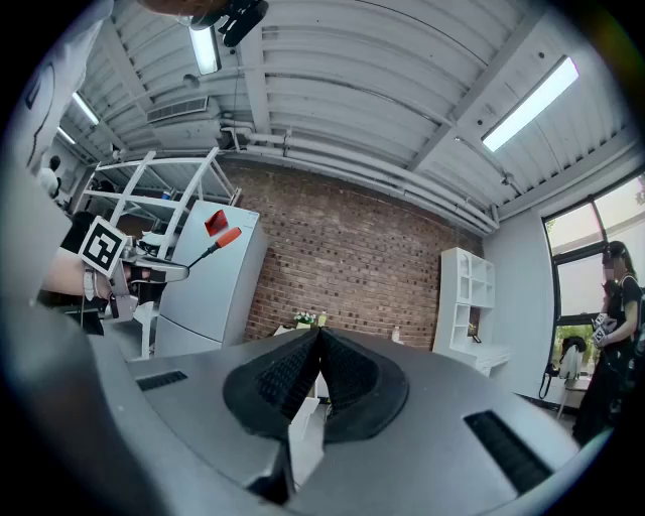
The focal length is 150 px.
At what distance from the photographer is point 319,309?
1.431 m

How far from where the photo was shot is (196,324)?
71.3cm

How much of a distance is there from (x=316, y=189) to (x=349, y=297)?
127.4cm

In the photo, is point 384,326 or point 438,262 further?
point 438,262

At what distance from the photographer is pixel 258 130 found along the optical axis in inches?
55.75

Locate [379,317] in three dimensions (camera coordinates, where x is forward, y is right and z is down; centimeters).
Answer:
(148.0, 59.7, 66.3)

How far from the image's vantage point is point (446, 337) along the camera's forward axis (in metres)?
1.267

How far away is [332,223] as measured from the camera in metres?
1.651

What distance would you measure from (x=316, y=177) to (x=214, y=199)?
1243mm

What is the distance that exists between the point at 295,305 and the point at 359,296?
0.643 m

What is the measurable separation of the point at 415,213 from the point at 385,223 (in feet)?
1.815

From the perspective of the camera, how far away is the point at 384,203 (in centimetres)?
181.1

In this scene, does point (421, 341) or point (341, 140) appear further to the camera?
point (341, 140)

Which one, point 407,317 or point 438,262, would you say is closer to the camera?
point 407,317

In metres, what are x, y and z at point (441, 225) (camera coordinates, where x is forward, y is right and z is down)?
(1.880, 1.749, -0.435)

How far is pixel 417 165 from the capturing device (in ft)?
4.787

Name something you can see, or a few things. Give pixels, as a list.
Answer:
- screwdriver (214, 246)

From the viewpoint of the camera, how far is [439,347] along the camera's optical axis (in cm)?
130.5
